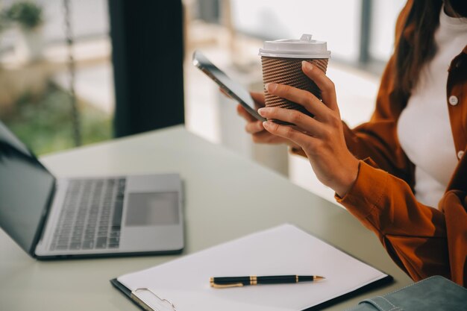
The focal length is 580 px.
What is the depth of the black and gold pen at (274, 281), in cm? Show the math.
Edges: (209, 282), (322, 279)
Actual size across the line of sight ≈ 17.0 cm
Apparent size = sqrt((322 - 209)^2 + (282 - 279)^2) = 113 px
Depth = focal length * actual size / apparent size = 580 * 17.0 / 113 = 87.3 cm
